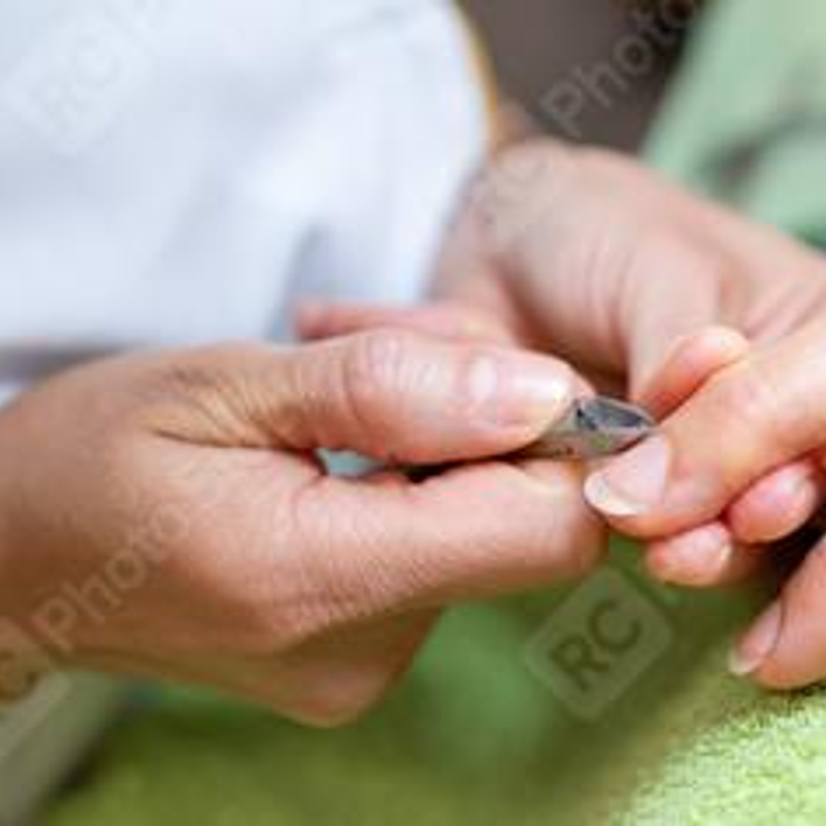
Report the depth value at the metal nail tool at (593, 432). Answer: 0.423 m
